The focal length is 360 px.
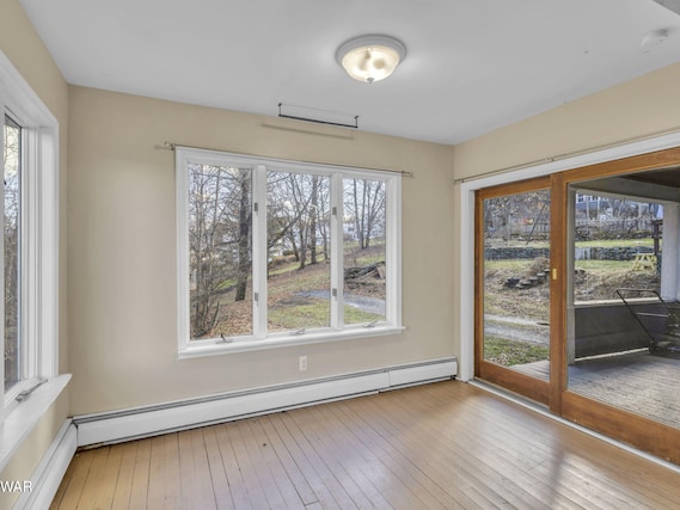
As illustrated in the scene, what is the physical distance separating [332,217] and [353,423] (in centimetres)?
181

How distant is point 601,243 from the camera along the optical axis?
9.19ft

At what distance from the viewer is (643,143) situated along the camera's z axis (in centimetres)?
245

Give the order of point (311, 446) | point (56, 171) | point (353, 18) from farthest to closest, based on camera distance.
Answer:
point (311, 446)
point (56, 171)
point (353, 18)

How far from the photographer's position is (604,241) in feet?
9.15

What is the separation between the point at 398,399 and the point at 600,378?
5.26ft

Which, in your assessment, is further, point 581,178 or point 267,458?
point 581,178

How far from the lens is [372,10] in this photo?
5.69 ft

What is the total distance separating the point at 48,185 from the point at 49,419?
54.6 inches

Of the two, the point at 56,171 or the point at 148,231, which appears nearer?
the point at 56,171

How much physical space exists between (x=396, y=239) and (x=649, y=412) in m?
2.26

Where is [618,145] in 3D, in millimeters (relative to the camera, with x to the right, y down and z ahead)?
(1936, -768, 2569)

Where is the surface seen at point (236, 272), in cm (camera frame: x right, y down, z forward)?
(-89, 15, 301)

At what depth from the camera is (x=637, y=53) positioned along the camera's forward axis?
2.18 m

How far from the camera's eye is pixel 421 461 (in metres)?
2.36

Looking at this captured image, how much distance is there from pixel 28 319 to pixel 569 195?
3.89 m

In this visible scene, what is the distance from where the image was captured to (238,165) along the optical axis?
2.96 meters

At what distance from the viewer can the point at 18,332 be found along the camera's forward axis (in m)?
1.94

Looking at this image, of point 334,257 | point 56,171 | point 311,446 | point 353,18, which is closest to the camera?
point 353,18

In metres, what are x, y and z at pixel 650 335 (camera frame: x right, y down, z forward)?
(2.15, 0.56, 2.57)

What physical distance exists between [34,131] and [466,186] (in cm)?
361

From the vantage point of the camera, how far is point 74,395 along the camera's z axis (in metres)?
2.39

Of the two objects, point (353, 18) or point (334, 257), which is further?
point (334, 257)
